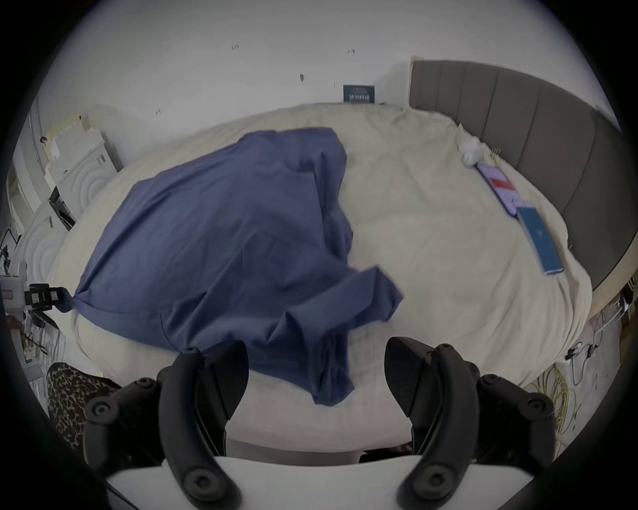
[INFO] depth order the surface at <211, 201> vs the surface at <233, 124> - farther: The surface at <233, 124>
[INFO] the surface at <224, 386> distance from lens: 62 mm
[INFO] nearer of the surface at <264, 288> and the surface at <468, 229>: The surface at <264, 288>
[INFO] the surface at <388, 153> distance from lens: 318 mm
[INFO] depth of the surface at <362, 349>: 137 mm
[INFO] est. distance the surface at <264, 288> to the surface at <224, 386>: 103 mm
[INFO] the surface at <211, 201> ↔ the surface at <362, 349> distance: 290 mm
